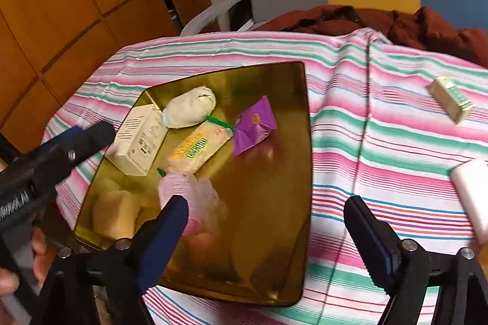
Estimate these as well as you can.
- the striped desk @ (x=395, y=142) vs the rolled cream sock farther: The rolled cream sock
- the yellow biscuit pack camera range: 266mm
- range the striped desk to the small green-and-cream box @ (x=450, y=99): 120mm
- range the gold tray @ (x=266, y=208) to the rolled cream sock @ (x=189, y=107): 172mm
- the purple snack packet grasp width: 41mm
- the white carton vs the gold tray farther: The white carton
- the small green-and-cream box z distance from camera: 237mm
